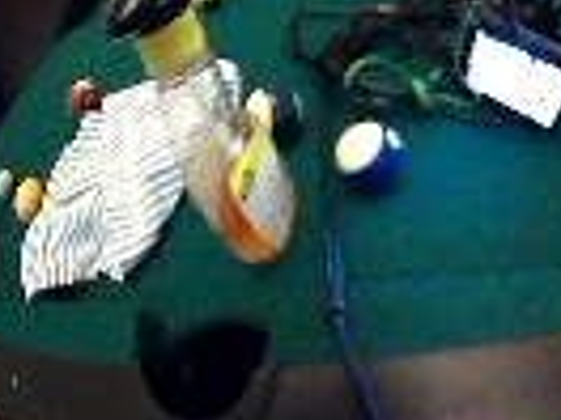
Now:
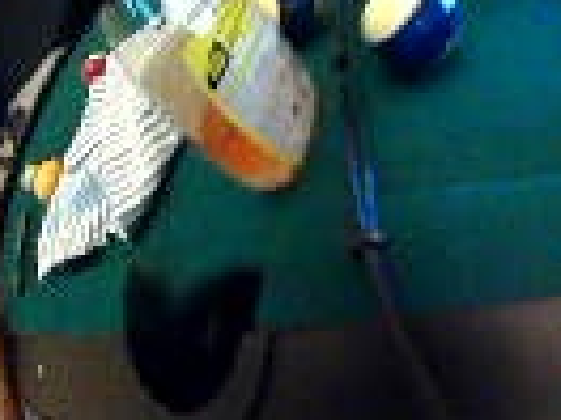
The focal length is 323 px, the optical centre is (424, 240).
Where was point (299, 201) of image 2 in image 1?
[279, 274]
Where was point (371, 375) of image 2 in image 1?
[334, 399]
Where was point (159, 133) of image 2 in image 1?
[160, 197]
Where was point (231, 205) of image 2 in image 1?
[221, 268]
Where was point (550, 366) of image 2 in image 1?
[452, 393]
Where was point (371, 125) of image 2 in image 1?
[338, 223]
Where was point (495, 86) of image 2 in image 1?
[426, 203]
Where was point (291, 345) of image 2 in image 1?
[274, 379]
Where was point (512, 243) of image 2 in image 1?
[429, 315]
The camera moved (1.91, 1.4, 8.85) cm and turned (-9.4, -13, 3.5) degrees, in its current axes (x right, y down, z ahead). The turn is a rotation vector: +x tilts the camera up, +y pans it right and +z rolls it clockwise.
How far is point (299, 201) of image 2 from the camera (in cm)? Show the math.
Same point in image 1: (279, 274)
Lens distortion: too large to triangulate
Depth: about 18.9 cm
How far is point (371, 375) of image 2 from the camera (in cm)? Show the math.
Same point in image 1: (334, 399)
Lens distortion: too large to triangulate
Depth: about 15.4 cm
